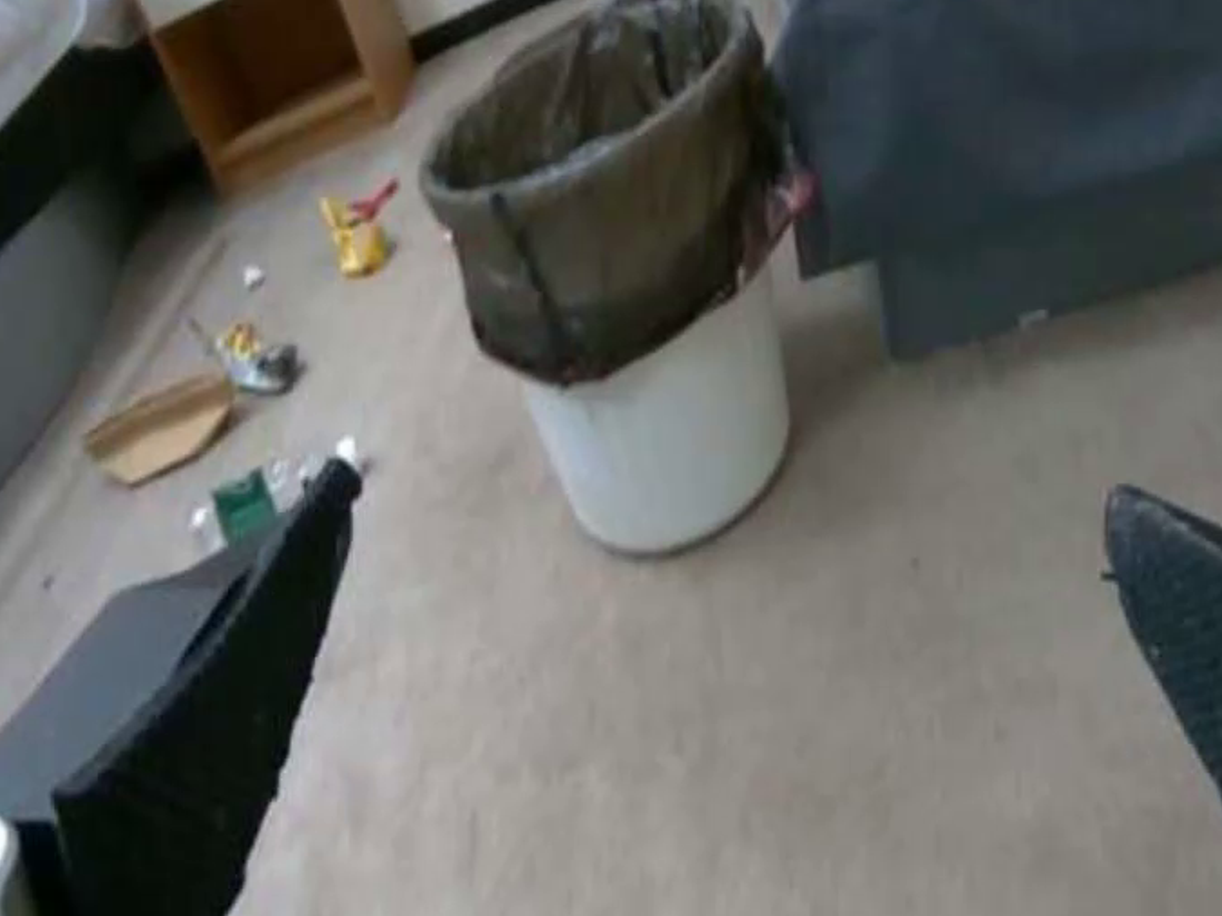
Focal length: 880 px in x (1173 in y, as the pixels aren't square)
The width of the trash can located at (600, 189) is 222 mm.
